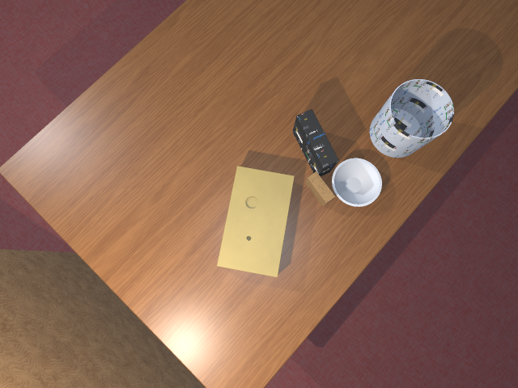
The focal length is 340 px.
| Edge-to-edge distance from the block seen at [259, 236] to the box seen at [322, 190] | 2.6 centimeters |
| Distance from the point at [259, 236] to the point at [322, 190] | 15.2 centimeters |
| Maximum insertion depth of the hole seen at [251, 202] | 0.4 centimeters |
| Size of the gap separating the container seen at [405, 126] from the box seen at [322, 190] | 14.5 centimeters |
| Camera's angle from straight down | 11° |
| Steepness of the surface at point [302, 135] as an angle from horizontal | 89° |
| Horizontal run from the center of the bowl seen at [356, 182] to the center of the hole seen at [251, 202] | 21.3 centimeters |
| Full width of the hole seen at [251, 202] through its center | 2.4 centimeters |
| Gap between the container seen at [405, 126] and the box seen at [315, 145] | 11.0 centimeters |
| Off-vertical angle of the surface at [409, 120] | 89° |
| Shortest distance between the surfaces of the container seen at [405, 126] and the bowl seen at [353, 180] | 4.4 centimeters |
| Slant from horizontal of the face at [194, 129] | 0° |
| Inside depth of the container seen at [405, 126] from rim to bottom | 11.4 centimeters |
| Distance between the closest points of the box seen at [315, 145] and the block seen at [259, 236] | 4.8 centimeters |
